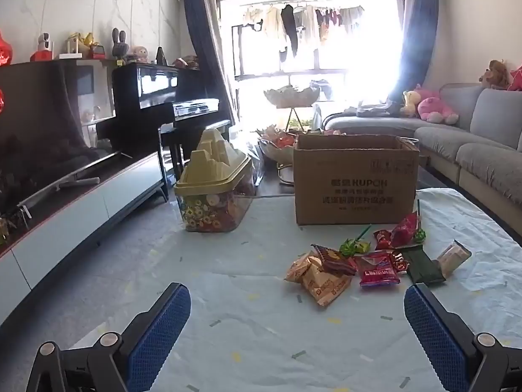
true width of the open box at <355, 186>	0.230 meters.
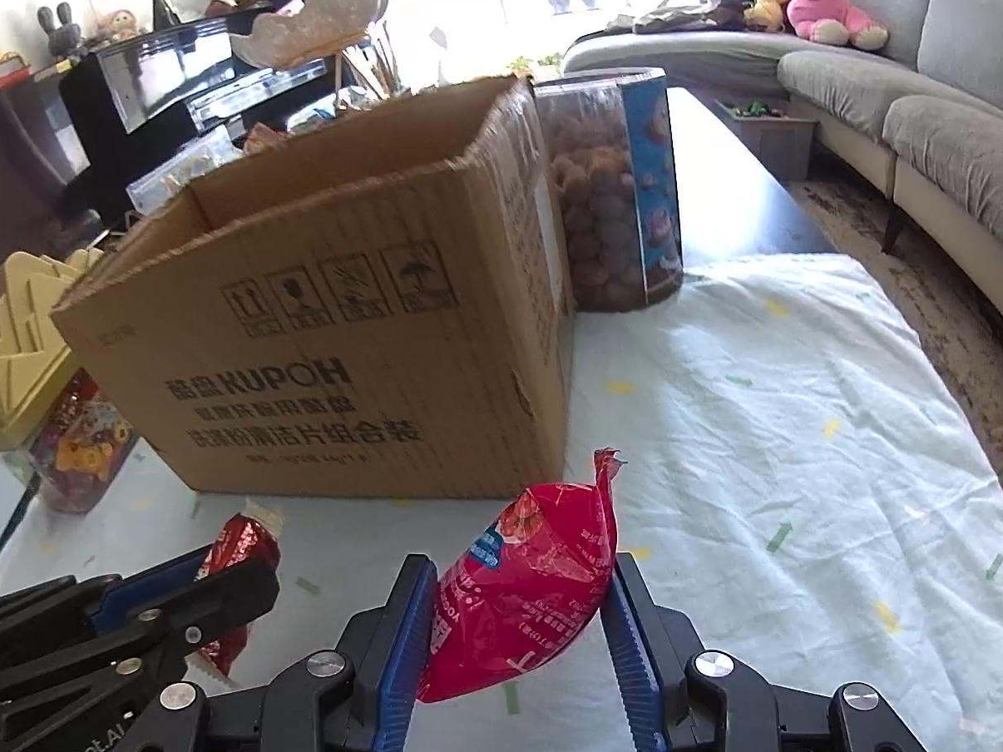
true width of the red pouch at <519, 596>	0.031 meters.
